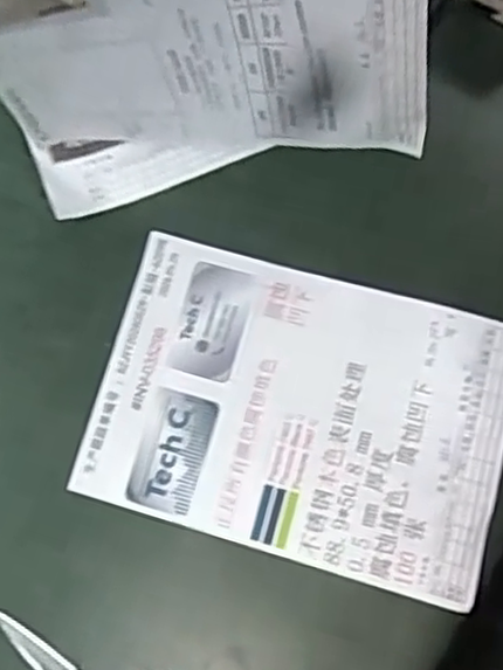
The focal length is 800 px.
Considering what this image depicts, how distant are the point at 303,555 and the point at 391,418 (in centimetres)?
11.8

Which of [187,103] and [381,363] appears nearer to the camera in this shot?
[187,103]

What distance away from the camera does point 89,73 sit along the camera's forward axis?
0.53 m

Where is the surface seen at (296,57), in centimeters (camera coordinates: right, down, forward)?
(2.7, -17.2, 49.8)

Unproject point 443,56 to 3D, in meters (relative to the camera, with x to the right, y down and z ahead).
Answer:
(0.150, -0.218, 0.641)

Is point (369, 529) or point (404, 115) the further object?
point (369, 529)

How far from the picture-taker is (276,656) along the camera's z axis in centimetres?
56.2

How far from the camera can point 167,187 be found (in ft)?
2.10

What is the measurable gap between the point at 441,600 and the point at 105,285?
33.2 cm

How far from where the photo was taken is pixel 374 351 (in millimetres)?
609

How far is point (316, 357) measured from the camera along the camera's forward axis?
609 mm

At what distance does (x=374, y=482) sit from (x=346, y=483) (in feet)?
0.07

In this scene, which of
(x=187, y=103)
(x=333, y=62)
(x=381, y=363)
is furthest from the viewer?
(x=381, y=363)

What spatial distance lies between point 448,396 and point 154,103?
0.981ft

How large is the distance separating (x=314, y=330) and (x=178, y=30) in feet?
0.79

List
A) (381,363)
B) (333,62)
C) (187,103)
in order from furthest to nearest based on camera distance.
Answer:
(381,363) > (187,103) > (333,62)

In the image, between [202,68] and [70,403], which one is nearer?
[202,68]

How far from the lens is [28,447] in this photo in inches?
23.36

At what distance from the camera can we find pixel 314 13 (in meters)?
0.46

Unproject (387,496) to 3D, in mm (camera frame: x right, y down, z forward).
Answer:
(96, 115, 586)

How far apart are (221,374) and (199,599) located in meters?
0.16

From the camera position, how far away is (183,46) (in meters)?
0.50

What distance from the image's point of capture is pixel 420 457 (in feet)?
1.94
